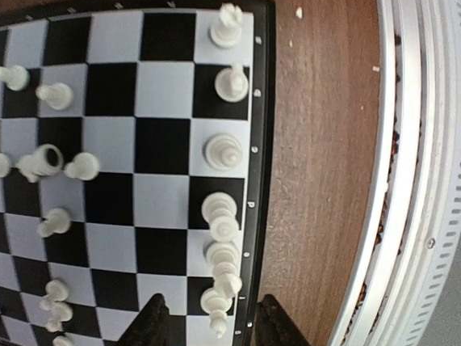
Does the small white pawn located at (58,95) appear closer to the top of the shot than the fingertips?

Yes.

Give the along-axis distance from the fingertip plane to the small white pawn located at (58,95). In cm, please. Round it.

7 cm.

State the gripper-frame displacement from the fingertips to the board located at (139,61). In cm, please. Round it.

Left: 4 cm, then up: 8 cm, then forward: 9 cm.

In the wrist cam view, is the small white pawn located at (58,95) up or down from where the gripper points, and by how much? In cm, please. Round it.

Up: 7 cm.

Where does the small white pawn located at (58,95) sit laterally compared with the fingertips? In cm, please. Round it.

Left: 9 cm.

